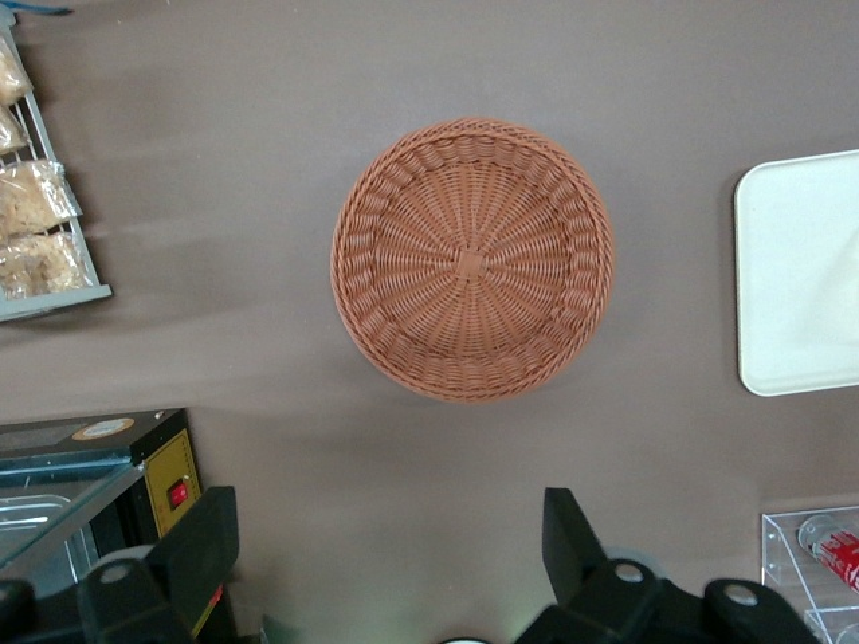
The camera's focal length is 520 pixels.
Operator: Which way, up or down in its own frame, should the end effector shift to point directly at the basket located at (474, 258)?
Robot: up
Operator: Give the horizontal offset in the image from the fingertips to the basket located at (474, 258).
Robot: 6.1 cm right
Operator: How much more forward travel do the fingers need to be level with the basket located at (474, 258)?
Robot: 43.3 cm
